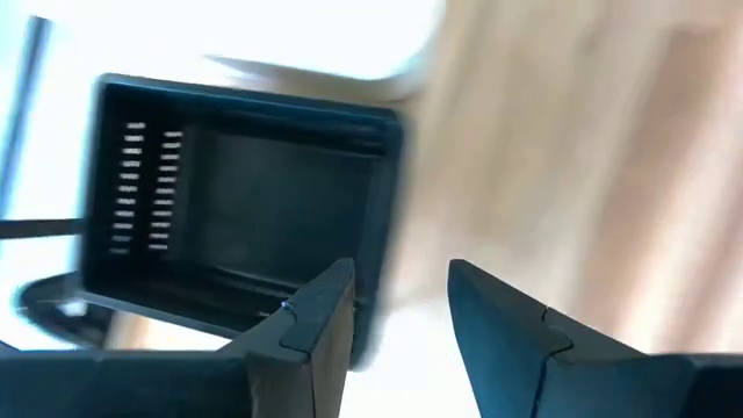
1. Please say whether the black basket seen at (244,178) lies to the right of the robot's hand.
no
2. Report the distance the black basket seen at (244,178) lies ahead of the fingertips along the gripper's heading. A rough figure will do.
6 inches
